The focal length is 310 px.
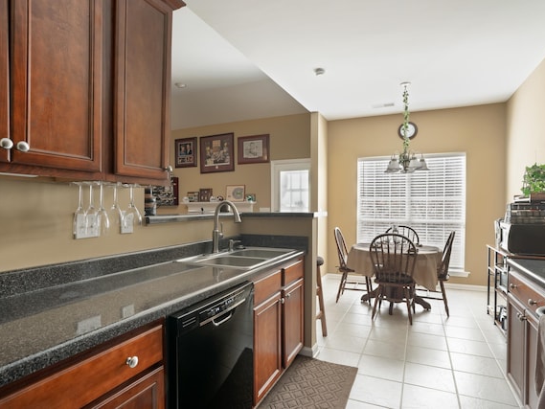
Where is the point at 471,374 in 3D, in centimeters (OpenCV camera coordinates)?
(155, 132, 243)

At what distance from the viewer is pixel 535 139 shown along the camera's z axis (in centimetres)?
346

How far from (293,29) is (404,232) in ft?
11.9

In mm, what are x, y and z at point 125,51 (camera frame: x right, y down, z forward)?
(-683, -715, 1465)

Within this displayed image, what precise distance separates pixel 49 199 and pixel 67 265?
315 mm

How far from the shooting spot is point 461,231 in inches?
191

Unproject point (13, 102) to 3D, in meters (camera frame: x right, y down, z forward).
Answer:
(-0.85, -0.34, 1.04)

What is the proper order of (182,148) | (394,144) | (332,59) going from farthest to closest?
(182,148)
(394,144)
(332,59)

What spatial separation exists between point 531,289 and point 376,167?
3.83 meters

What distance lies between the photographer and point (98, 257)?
163 centimetres

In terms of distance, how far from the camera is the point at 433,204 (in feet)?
16.4

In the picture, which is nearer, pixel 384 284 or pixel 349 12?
pixel 349 12

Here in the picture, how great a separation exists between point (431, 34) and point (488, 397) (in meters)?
2.91

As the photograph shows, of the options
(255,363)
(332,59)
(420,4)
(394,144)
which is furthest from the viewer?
(394,144)

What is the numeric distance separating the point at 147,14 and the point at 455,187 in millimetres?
4833

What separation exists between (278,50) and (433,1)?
1382 millimetres

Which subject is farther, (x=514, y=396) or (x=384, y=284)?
(x=384, y=284)

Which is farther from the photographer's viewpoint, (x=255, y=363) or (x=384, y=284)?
(x=384, y=284)

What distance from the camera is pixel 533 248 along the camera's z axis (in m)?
2.78

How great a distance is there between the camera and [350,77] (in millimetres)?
3724

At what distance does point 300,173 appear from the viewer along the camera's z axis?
207 inches

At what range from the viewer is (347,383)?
2.31 m

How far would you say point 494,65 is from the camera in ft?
11.2
